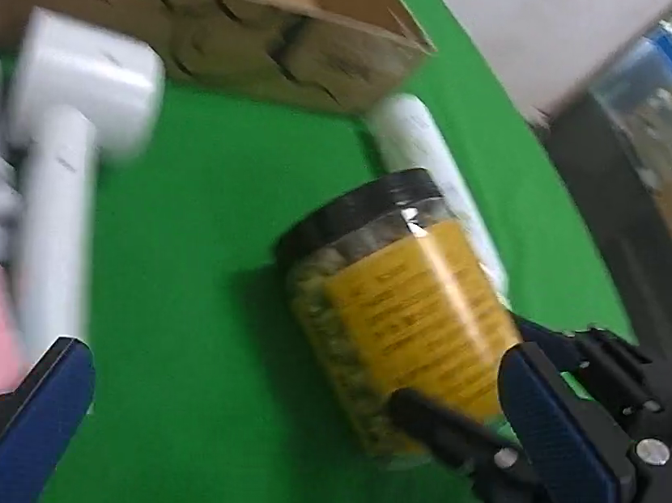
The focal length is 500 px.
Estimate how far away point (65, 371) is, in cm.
9.3
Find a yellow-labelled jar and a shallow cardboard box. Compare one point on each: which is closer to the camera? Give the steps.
Yellow-labelled jar: at (395, 303), depth: about 18.0 cm
Shallow cardboard box: at (323, 33), depth: about 24.7 cm
Compare the depths: 18.0 < 24.7
Closer to the camera: yellow-labelled jar
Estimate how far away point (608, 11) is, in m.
1.503
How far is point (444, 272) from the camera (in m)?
0.182
